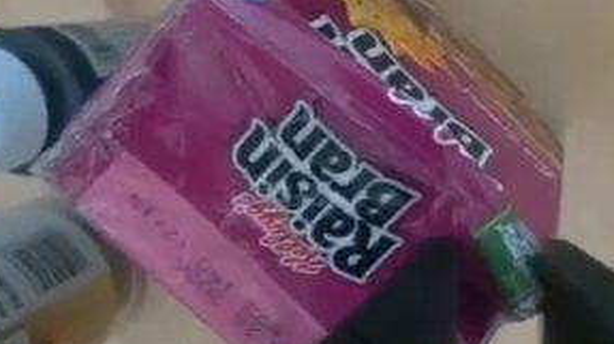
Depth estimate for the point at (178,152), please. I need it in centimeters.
approximately 10.7 cm
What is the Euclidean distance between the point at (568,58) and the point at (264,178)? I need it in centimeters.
approximately 12.2 cm
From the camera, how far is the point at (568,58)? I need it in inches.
approximately 7.5 in
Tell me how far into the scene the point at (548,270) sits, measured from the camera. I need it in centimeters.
approximately 9.2 cm
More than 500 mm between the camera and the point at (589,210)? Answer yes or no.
no
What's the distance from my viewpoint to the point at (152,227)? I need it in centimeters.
approximately 10.9 cm
